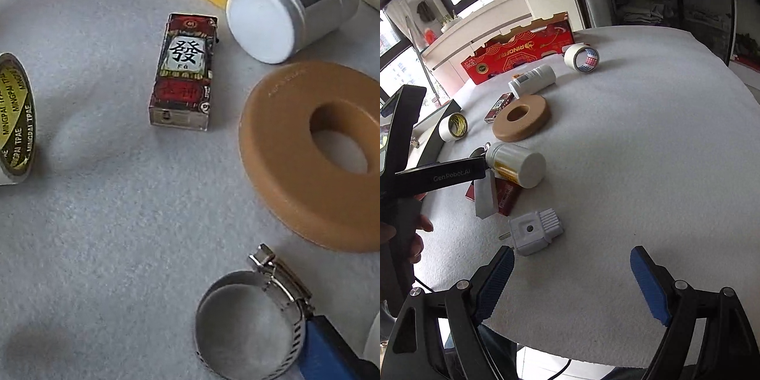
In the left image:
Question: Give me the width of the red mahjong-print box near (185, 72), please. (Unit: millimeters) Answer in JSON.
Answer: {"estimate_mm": 23}

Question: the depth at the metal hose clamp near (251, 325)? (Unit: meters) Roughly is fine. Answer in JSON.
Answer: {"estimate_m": 0.11}

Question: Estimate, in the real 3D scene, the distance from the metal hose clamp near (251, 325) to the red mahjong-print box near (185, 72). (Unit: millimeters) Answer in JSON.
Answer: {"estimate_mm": 102}

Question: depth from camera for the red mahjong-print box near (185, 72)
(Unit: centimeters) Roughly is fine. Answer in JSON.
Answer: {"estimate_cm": 15}

